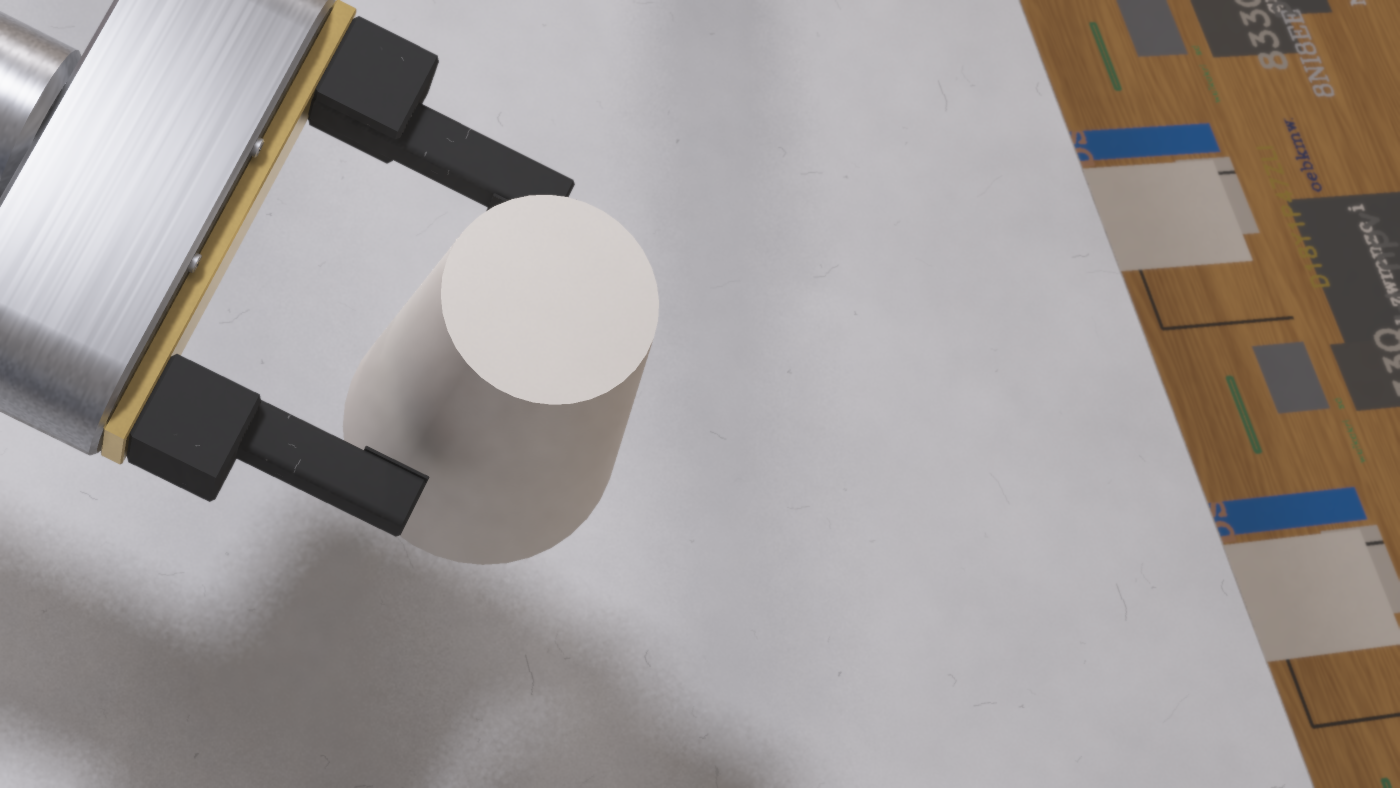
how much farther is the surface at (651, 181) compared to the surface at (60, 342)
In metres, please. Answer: roughly 0.374 m
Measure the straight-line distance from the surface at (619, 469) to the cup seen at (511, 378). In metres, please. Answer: roughly 0.327 m
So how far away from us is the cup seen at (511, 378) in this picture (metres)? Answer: roughly 0.722 m
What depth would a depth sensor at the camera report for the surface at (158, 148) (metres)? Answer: roughly 0.759 m
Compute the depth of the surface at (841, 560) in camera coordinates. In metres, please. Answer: roughly 1.052 m
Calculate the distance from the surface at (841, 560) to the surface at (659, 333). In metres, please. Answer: roughly 0.102 m
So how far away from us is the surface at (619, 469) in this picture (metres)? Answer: roughly 1.047 m
